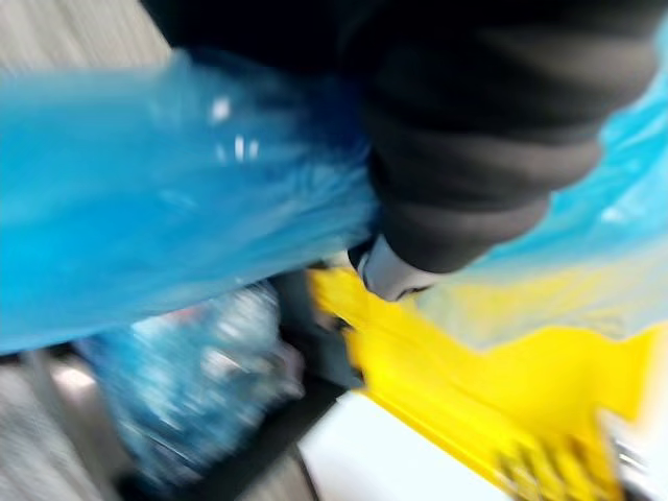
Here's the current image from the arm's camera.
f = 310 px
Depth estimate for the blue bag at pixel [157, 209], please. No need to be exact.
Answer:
6 cm
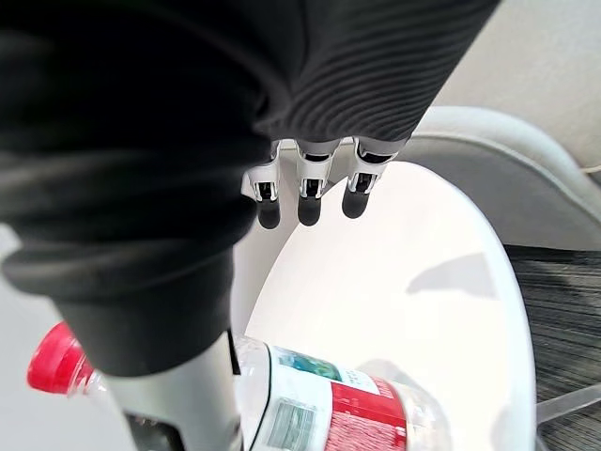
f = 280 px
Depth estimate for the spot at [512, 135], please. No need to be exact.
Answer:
33 cm
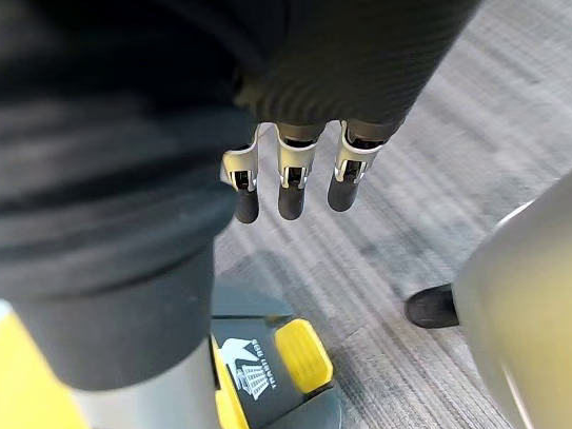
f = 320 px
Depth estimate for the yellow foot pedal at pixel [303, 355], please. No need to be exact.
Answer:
55 cm
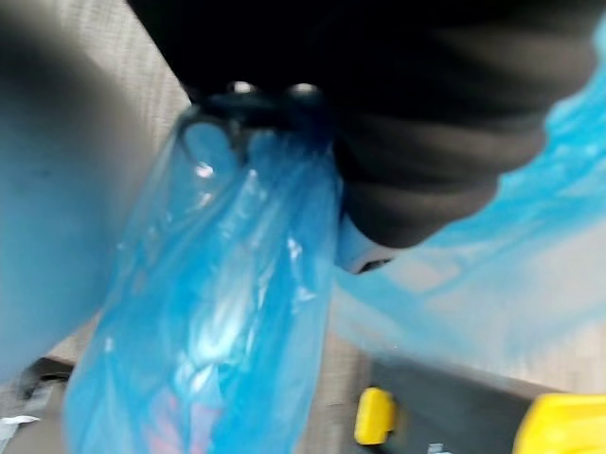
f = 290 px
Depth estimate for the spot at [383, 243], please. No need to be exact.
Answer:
8 cm
